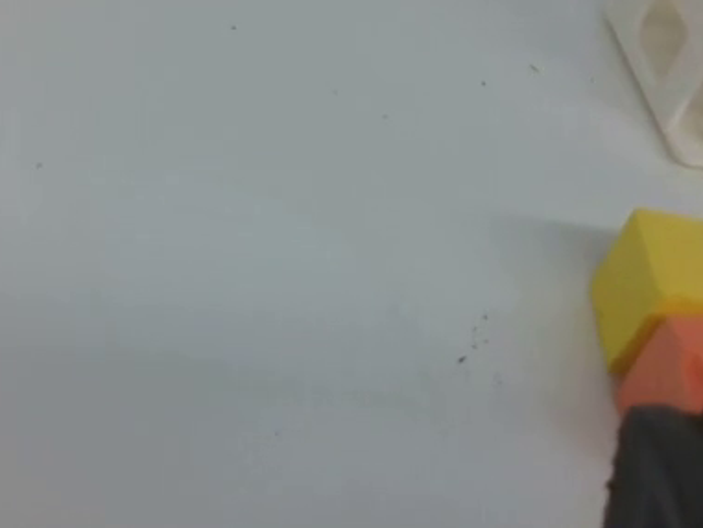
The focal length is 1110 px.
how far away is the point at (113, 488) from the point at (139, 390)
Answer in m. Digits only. 0.032
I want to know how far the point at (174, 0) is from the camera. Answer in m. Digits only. 0.452
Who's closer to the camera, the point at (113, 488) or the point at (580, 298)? point at (113, 488)
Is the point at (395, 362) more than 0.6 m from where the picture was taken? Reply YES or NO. NO
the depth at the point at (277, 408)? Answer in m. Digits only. 0.295
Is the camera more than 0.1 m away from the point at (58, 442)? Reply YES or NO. YES
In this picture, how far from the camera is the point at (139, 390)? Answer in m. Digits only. 0.290
